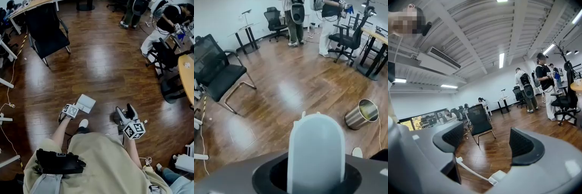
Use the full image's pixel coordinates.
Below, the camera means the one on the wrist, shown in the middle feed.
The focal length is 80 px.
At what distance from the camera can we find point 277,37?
2.515 m

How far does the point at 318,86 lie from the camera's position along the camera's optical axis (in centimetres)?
108.6

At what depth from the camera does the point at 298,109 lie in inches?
36.50

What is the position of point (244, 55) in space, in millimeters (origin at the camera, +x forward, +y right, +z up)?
(2183, -1394, 1242)

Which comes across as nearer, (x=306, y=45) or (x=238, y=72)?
(x=238, y=72)

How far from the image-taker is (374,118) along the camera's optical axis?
1.595 feet

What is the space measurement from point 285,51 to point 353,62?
1.528 m

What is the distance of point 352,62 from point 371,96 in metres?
0.818

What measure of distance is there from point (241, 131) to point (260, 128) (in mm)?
263

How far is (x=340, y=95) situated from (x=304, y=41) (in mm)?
2017

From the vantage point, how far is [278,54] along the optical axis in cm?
178.5

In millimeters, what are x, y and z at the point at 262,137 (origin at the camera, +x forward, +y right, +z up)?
(799, -328, -430)

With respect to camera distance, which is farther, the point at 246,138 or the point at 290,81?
the point at 290,81

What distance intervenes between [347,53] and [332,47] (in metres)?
0.383

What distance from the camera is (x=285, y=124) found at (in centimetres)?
84.6

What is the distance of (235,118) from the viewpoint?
99.6 centimetres

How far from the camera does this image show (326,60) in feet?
4.770

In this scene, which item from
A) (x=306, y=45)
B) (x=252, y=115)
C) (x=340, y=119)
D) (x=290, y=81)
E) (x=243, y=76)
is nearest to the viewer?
(x=340, y=119)

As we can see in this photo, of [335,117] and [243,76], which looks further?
[243,76]

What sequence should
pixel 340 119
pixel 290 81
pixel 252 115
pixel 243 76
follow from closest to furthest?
pixel 340 119, pixel 252 115, pixel 290 81, pixel 243 76

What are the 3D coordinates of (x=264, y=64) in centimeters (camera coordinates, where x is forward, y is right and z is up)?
(162.0, -55.2, 66.9)

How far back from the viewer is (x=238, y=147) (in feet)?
2.530

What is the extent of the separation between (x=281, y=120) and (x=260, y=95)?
504 mm
